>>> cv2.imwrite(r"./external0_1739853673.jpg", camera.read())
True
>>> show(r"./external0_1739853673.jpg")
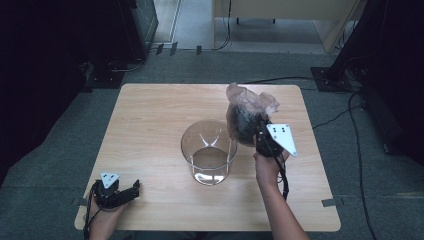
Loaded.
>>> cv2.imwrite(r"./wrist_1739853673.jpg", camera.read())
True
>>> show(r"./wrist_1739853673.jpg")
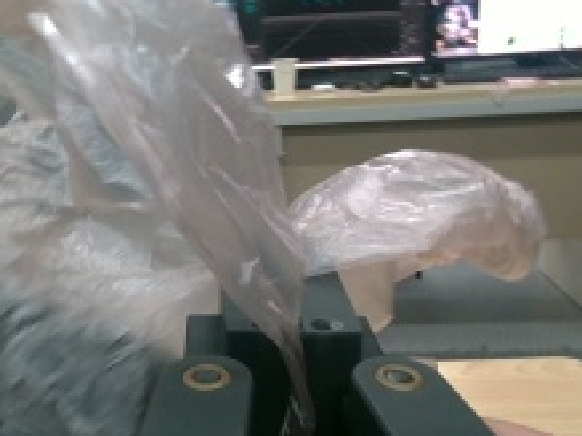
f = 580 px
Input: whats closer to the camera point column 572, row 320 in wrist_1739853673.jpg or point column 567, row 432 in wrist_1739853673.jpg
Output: Point column 567, row 432 in wrist_1739853673.jpg.
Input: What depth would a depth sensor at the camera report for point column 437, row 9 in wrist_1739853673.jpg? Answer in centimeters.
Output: 193 centimeters.
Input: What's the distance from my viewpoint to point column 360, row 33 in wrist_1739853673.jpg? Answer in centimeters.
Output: 193 centimeters.
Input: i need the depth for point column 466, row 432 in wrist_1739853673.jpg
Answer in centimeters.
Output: 6 centimeters.
